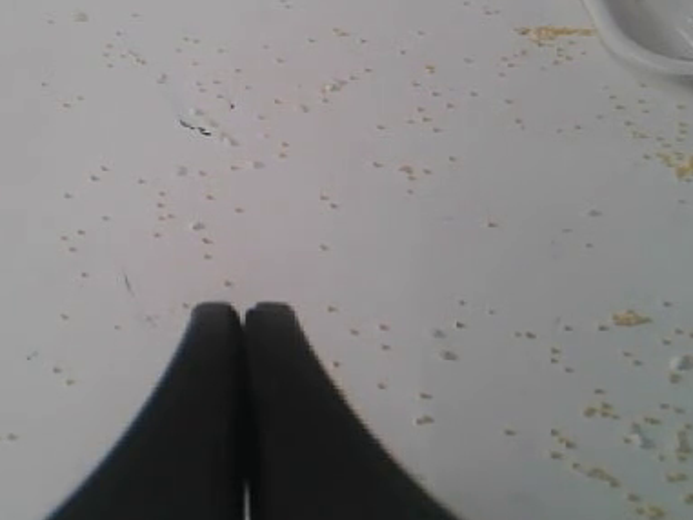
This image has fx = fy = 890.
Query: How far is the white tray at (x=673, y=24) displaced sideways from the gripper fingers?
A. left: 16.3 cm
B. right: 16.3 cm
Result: B. right: 16.3 cm
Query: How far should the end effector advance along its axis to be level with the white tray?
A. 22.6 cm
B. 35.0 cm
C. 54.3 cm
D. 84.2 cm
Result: A. 22.6 cm
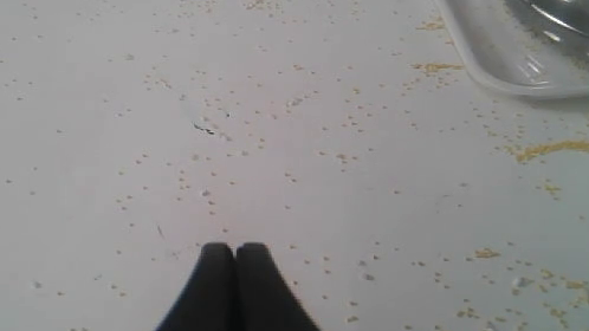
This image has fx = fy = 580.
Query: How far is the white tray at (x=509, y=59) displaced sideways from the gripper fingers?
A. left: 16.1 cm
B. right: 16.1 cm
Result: B. right: 16.1 cm
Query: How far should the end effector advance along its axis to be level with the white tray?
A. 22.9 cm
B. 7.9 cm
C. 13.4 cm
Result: A. 22.9 cm
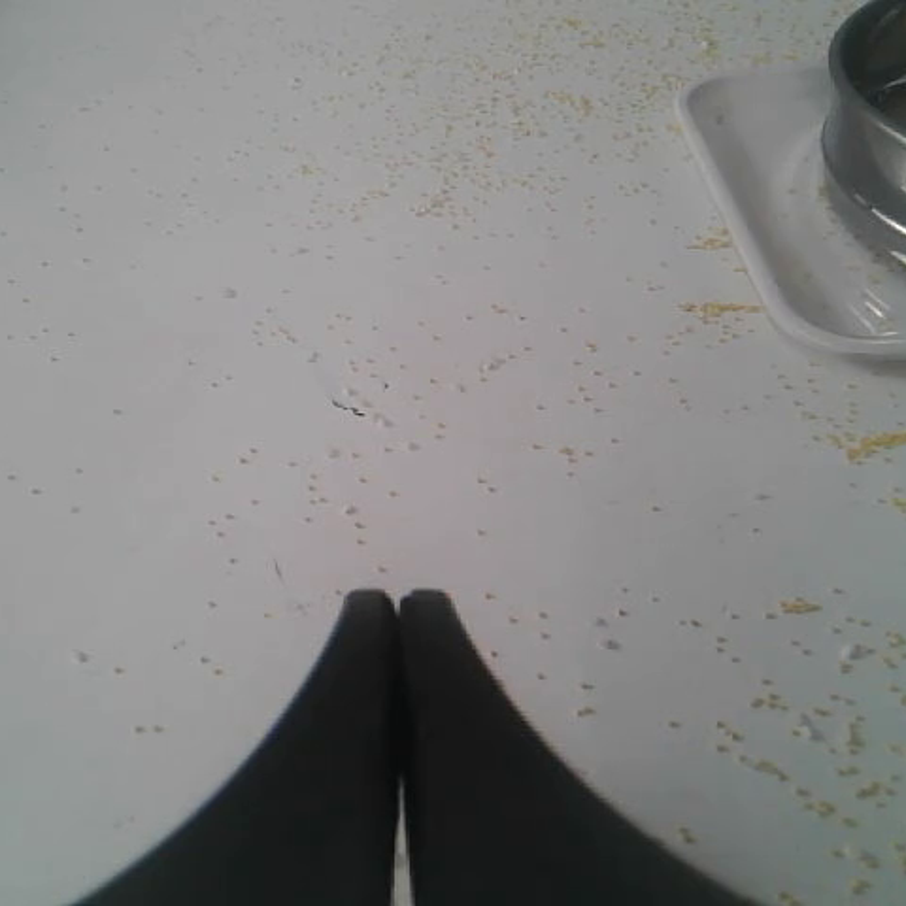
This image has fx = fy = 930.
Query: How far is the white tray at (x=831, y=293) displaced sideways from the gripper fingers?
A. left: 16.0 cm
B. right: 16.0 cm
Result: B. right: 16.0 cm
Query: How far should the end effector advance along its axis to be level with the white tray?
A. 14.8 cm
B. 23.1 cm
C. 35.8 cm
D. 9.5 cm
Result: B. 23.1 cm
